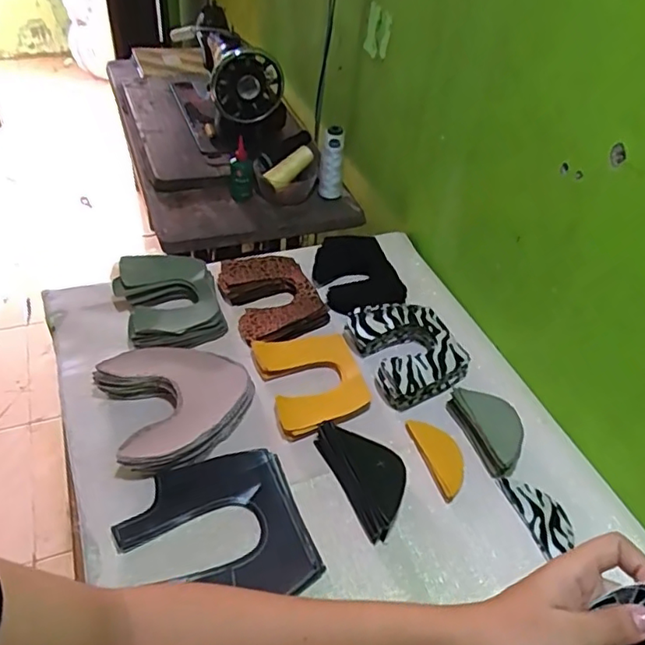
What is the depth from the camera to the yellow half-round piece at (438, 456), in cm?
69.9
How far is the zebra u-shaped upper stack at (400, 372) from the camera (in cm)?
80.0
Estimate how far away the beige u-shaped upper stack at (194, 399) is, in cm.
70.9
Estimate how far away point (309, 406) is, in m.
0.752
